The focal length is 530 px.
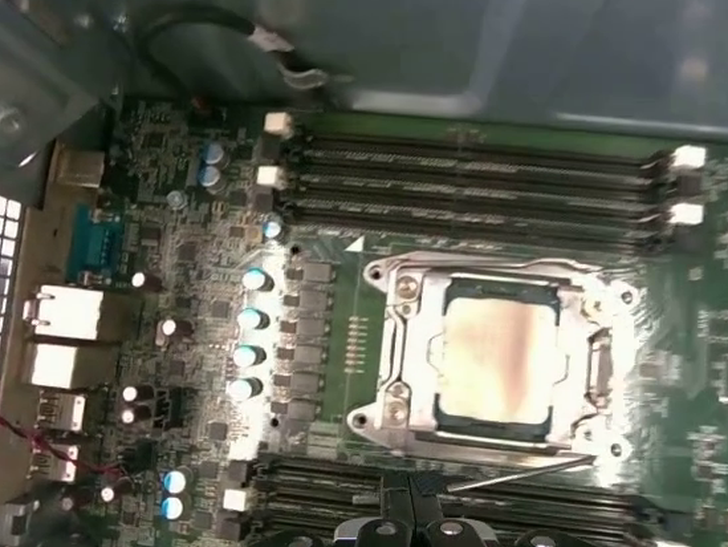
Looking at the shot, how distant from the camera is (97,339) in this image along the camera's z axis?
0.595ft

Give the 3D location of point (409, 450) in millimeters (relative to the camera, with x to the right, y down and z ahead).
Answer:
(17, 66, 194)

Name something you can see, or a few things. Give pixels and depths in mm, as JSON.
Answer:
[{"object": "motherboard", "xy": [222, 233], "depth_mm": 212}, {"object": "cpu", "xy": [497, 357], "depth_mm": 190}, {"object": "thin lever", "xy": [528, 473], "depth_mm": 189}]

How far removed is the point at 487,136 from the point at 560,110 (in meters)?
0.028

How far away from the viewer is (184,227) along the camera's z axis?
21.3cm

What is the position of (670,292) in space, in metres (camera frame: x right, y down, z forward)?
(0.117, 0.007, 0.196)

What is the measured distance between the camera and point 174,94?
8.54 inches

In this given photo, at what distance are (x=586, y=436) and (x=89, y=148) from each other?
218 millimetres

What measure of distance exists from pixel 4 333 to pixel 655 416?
23.1cm

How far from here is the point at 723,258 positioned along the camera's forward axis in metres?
0.196

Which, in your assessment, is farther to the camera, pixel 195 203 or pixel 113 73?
pixel 195 203

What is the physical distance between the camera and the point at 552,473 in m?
0.189

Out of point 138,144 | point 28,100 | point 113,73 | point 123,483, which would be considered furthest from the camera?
point 138,144

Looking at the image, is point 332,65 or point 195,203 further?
point 195,203

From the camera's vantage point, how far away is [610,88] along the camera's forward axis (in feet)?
0.578

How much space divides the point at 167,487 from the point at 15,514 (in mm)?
49

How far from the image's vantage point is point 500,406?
0.187 m

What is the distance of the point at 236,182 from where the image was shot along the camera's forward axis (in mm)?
214
